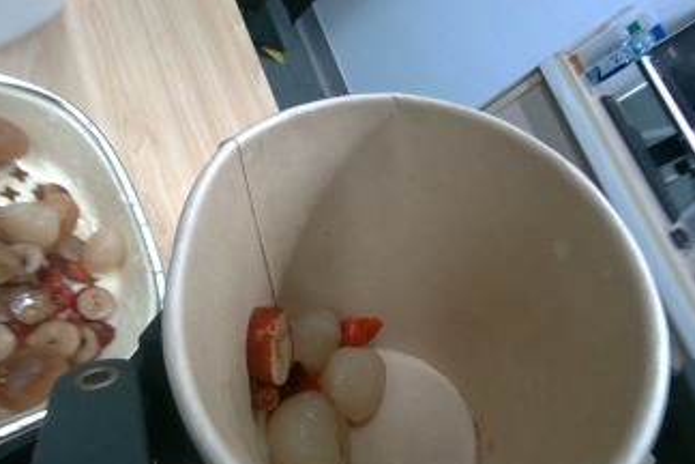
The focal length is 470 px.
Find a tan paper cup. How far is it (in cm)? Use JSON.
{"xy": [385, 207], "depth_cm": 12.2}
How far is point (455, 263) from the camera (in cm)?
12.5
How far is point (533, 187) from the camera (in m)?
0.09
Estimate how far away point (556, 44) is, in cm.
128.9
